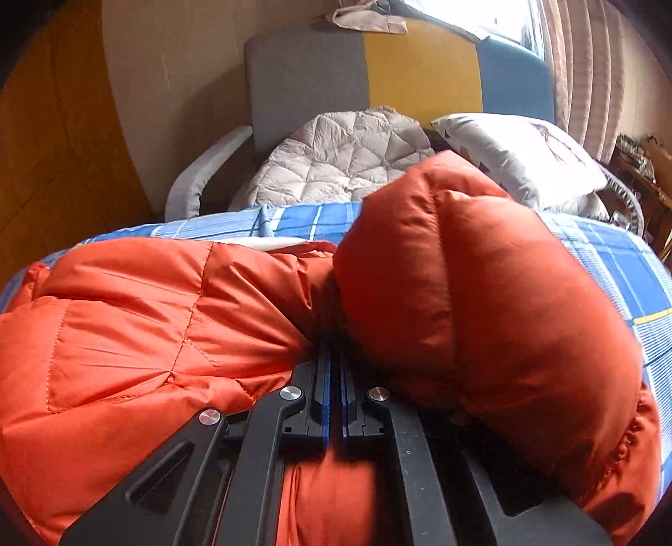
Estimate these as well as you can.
Query: Is there a white pillow in this image? True or false?
Result: True
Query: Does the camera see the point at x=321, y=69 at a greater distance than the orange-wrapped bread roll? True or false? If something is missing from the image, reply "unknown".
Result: unknown
Query: If you measured straight from the point at x=255, y=480 to the point at x=421, y=101 with a ruler, what would you get? Give it in centimetres.
Result: 87.0 cm
